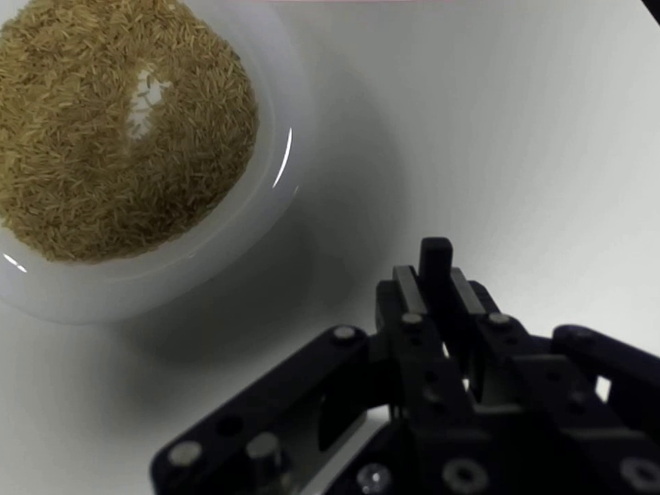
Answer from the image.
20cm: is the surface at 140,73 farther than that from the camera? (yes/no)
yes
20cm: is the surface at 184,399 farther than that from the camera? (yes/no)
yes
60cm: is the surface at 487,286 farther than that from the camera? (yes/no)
no
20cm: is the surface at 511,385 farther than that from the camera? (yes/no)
no
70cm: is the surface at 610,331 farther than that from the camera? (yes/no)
no
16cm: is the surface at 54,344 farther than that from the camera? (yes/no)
yes
